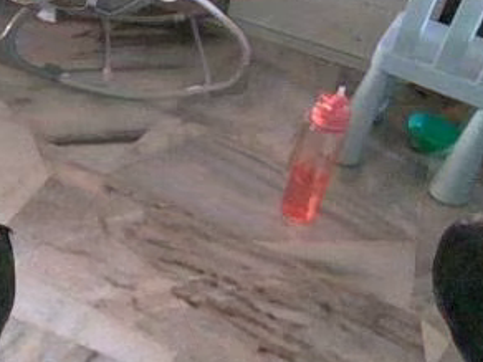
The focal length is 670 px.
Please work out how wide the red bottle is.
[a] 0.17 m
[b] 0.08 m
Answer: [b]
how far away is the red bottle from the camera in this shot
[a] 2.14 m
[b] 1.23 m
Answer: [b]
